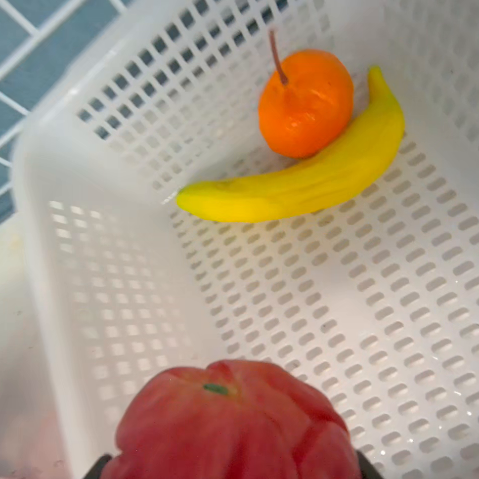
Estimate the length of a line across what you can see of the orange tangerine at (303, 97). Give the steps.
Real span ≈ 5.6 cm
Edges: (262, 91), (353, 106)
Span in the image = √((353 − 262)² + (106 − 91)²) = 92 px
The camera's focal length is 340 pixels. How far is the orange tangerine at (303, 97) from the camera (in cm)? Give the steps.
Depth = focal length × real span ÷ span in the image = 340 × 5.6 ÷ 92 = 20.7 cm
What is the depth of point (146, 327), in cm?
21.2
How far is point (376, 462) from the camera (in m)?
0.194
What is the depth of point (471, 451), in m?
0.178
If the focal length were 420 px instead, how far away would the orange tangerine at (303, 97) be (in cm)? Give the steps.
Depth = focal length × real span ÷ span in the image = 420 × 5.6 ÷ 92 = 25.6 cm
